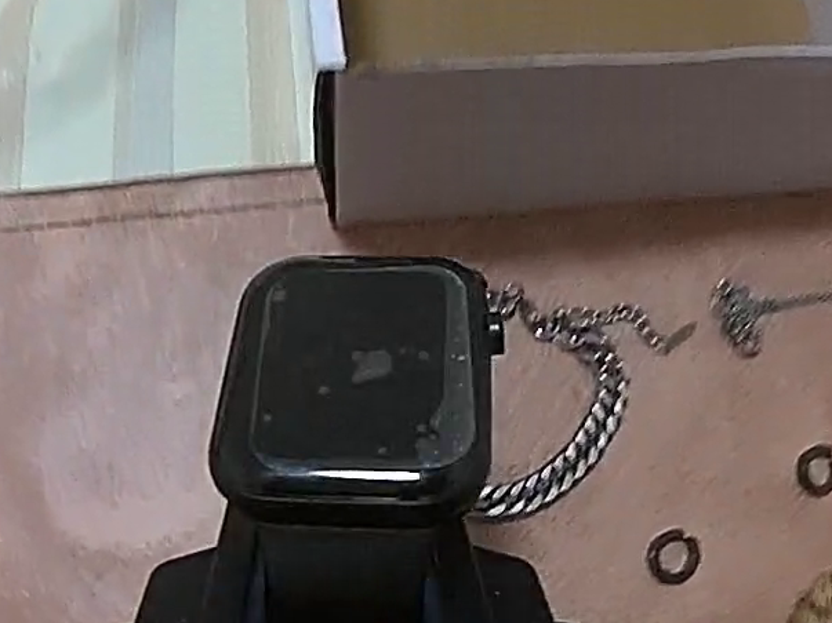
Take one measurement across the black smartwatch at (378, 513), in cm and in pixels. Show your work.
Real size: about 2.8 cm
Endpoints: (224, 496), (462, 523)
Apparent size = sqrt((462 - 224)^2 + (523 - 496)^2) = 240 px
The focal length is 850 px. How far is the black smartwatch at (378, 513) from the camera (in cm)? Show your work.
Depth = focal length * real size / apparent size = 850 * 2.8 / 240 = 9.9 cm
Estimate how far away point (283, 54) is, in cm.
25.2
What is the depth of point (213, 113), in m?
0.243
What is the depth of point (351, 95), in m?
0.174
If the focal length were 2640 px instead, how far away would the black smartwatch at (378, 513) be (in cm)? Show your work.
Depth = focal length * real size / apparent size = 2640 * 2.8 / 240 = 30.8 cm
